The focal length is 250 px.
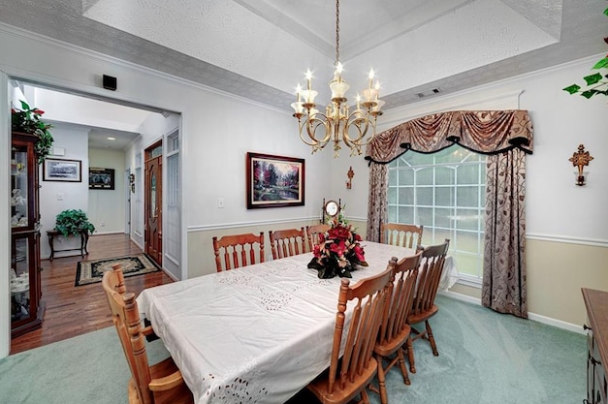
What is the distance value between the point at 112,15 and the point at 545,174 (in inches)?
172

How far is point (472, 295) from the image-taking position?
10.5ft

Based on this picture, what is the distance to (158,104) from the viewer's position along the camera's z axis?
2741 mm

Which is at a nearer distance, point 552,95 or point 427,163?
point 552,95

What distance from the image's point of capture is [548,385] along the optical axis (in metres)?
1.84

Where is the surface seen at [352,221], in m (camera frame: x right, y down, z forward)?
(0.85, 0.34, 4.41)

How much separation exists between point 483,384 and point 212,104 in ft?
12.6

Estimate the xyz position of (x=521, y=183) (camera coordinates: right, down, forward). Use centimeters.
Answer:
(237, -20, 276)

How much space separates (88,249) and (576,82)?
28.4ft

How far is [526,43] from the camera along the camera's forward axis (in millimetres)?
2384

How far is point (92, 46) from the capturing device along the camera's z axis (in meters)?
2.27

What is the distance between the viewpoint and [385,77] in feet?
11.0

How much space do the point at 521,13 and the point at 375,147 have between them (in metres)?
2.05

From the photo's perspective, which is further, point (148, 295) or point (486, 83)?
point (486, 83)

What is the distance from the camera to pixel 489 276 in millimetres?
2955

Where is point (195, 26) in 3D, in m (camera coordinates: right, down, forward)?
(-1.05, -1.69, 2.39)

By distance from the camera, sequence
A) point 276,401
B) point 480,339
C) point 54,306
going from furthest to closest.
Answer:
point 54,306, point 480,339, point 276,401

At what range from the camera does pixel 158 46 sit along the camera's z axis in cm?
230

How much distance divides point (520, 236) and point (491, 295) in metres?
0.75

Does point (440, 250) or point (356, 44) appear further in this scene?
point (356, 44)

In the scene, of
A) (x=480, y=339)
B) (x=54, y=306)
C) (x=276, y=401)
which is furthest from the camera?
(x=54, y=306)

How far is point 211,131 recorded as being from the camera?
126 inches

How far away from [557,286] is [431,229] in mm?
1353
